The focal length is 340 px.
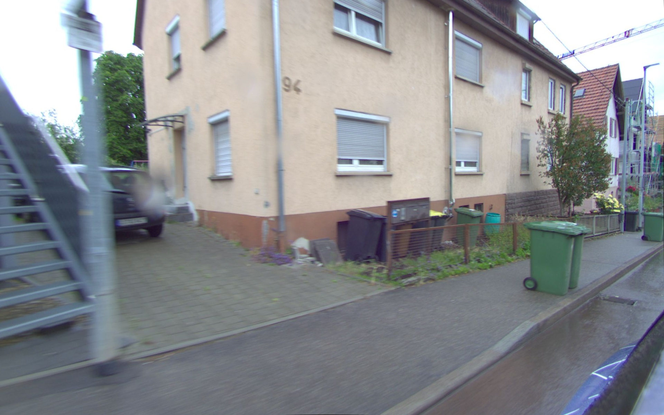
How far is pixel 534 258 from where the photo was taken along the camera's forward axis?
18.0 feet

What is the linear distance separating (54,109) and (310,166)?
1289 inches

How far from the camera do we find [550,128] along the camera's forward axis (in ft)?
43.9

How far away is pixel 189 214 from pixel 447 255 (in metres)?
6.50

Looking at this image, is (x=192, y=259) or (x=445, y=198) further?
(x=445, y=198)

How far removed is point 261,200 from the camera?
20.9 ft

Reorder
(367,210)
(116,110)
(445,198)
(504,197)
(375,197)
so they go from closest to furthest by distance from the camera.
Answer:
(116,110), (367,210), (375,197), (445,198), (504,197)

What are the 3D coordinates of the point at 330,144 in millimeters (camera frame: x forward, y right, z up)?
(7137, 61, 1177)

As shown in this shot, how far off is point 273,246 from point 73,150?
105ft

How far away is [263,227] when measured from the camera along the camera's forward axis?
20.7 ft

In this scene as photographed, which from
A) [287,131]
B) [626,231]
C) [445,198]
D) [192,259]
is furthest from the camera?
[626,231]

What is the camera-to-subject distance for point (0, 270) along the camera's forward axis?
3.26 metres

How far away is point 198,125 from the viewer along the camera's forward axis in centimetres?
845

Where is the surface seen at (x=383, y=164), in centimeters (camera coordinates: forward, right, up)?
(850, 139, 92)

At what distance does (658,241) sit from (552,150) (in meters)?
5.51

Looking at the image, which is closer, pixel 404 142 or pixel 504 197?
pixel 404 142

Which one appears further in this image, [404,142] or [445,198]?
[445,198]

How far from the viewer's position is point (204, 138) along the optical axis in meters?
8.19

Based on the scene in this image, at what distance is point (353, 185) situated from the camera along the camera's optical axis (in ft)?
25.1

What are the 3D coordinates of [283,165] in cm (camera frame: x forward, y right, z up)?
(624, -80, 66)

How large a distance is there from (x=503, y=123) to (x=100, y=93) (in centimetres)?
1309

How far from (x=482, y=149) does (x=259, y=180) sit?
8554mm

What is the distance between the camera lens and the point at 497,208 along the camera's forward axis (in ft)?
40.7
